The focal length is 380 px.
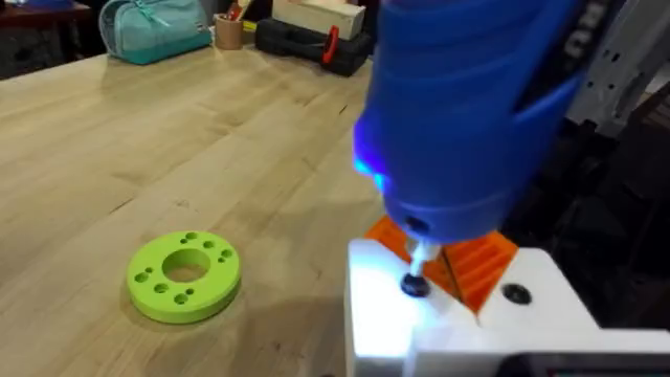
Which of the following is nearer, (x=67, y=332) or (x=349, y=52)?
(x=67, y=332)

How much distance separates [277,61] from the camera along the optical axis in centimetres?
84.0

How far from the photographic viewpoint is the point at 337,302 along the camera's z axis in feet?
1.135

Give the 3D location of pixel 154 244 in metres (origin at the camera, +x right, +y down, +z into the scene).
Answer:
(-0.156, 0.046, 0.335)

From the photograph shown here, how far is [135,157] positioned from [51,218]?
0.402 feet

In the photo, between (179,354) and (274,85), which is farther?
(274,85)

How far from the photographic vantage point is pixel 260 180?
1.545 ft

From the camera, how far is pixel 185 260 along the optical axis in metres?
0.340

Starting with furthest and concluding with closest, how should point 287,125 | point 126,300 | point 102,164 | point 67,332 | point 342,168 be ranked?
1. point 287,125
2. point 342,168
3. point 102,164
4. point 126,300
5. point 67,332

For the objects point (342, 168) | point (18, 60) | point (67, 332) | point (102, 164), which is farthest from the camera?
point (18, 60)

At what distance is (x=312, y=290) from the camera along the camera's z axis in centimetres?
35.2

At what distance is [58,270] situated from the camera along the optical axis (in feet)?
1.042

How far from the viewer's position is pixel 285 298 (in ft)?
1.111

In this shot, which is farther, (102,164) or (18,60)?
(18,60)

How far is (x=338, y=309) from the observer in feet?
1.116

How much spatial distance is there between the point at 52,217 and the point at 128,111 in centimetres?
22.8

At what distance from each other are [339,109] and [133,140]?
34.5 centimetres

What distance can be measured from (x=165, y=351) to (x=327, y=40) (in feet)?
2.475

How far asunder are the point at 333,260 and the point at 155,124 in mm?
329

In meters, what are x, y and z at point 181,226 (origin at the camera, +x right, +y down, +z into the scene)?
(-0.152, 0.035, 0.384)

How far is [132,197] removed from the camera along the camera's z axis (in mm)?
404

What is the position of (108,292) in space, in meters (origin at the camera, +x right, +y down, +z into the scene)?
(-0.182, 0.082, 0.310)

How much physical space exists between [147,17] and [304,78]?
300 mm
